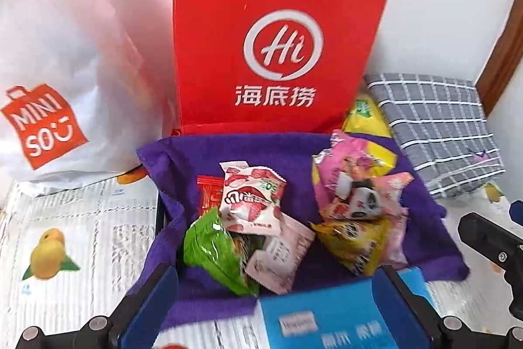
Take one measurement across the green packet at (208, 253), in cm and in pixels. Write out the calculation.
Real size ~ 7.0 cm
Endpoints: (192, 223), (230, 292)
Apparent size = sqrt((230 - 192)**2 + (292 - 223)**2) = 79 px
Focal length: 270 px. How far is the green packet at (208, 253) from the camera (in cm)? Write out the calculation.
Distance from the camera = focal length * real size / apparent size = 270 * 7.0 / 79 = 23.9 cm
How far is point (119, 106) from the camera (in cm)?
23.2
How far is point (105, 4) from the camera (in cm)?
17.5
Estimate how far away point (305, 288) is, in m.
0.25
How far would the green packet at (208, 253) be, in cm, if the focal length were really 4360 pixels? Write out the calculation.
Distance from the camera = focal length * real size / apparent size = 4360 * 7.0 / 79 = 386.3 cm
